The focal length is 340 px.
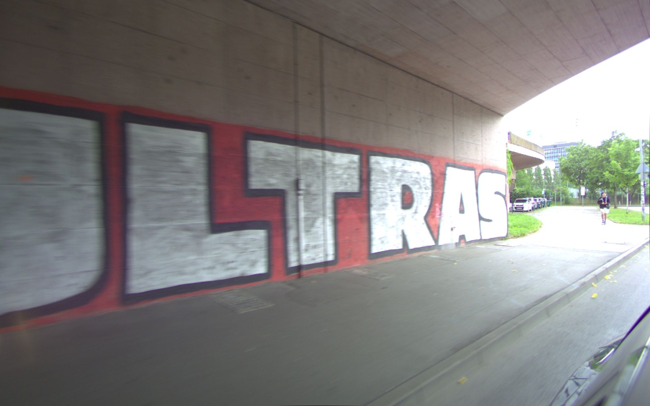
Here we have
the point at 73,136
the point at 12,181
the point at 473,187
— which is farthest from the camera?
the point at 473,187

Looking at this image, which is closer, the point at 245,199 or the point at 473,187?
the point at 245,199

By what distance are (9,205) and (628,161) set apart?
3854cm

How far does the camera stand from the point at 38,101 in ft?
12.4

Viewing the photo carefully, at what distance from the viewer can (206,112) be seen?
16.6ft

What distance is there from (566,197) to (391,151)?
88.1 m

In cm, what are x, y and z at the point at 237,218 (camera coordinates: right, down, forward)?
(-131, 29, 533)

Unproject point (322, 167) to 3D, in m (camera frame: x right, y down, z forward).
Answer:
(0.04, -0.60, 6.54)

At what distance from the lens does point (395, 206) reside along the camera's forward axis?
8.00 metres

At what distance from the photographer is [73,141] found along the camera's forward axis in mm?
3986

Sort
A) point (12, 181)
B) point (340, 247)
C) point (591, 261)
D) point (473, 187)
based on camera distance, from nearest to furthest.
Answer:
point (12, 181) < point (340, 247) < point (591, 261) < point (473, 187)

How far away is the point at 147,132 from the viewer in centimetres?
451

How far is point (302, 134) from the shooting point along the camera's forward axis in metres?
6.22

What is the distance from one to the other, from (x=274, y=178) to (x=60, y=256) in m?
3.09

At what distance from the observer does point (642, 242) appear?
11.0m

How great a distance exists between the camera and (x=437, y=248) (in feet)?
29.9

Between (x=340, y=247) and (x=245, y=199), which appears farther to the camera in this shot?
(x=340, y=247)

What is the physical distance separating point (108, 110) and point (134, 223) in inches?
55.3

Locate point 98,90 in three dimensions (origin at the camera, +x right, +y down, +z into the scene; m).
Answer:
(-2.75, -1.29, 4.17)

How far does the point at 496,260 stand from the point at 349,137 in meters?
4.35

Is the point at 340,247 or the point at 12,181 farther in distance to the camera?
the point at 340,247

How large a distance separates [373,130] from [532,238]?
848cm

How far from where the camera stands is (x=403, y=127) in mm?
8240
